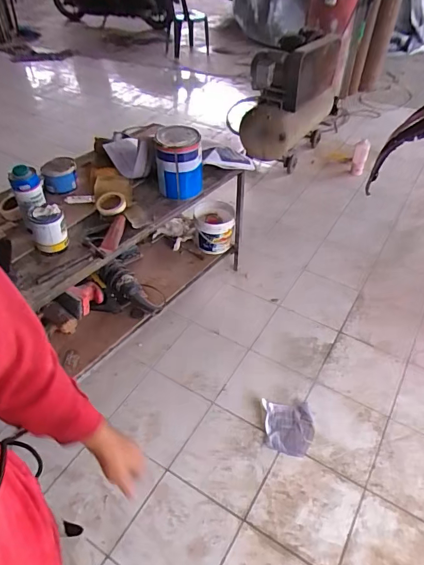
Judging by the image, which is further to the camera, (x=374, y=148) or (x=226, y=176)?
(x=374, y=148)

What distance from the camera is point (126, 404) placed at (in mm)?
1567

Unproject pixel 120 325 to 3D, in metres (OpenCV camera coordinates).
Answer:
(-0.363, 0.171, 1.622)

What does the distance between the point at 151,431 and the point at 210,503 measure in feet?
1.06

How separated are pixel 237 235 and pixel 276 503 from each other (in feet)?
3.67

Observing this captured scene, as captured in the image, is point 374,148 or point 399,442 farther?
point 374,148

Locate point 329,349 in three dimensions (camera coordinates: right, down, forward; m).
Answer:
(0.508, 0.288, 1.759)

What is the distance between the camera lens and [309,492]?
1346 mm

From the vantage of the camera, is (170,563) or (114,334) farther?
(114,334)

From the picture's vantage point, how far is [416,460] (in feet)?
4.68

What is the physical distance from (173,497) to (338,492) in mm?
545

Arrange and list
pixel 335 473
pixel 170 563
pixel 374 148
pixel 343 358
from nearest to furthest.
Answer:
1. pixel 170 563
2. pixel 335 473
3. pixel 343 358
4. pixel 374 148

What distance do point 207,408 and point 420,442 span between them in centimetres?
78.2

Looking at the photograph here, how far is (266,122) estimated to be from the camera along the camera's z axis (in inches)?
94.54

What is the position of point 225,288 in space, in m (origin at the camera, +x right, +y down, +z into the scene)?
(0.066, 0.029, 1.996)

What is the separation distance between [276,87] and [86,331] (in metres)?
1.83

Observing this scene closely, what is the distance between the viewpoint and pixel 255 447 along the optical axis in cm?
145.8

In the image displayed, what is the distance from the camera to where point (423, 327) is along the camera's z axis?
1.84 meters

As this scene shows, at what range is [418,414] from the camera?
5.029ft

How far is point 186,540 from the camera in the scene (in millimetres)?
1254

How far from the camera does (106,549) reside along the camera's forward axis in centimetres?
122.9

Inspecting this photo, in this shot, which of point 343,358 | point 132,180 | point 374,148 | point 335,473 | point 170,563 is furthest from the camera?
point 374,148

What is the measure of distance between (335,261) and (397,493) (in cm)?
115.7
